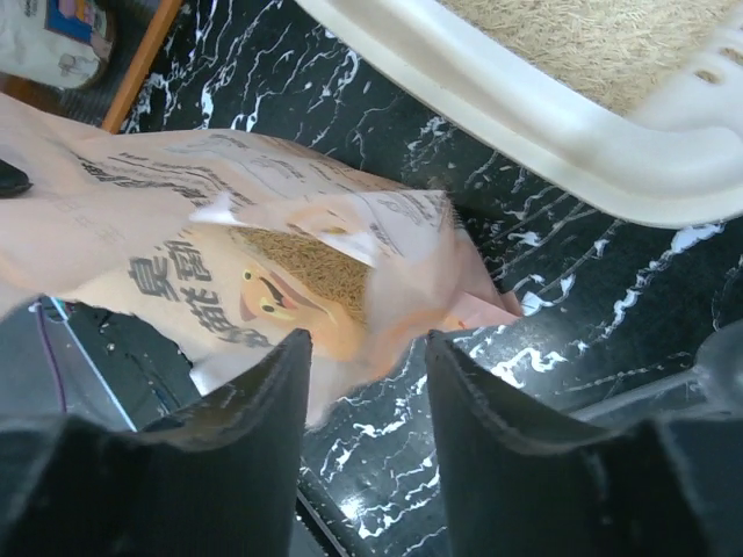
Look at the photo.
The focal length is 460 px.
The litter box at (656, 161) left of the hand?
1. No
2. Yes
1
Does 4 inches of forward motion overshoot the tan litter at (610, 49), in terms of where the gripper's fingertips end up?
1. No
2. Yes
1
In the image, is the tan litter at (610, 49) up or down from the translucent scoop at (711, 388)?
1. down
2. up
2
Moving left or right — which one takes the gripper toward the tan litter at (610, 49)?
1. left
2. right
2
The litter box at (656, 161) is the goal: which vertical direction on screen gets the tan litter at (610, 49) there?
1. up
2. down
2
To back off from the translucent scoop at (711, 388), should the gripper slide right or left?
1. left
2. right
1
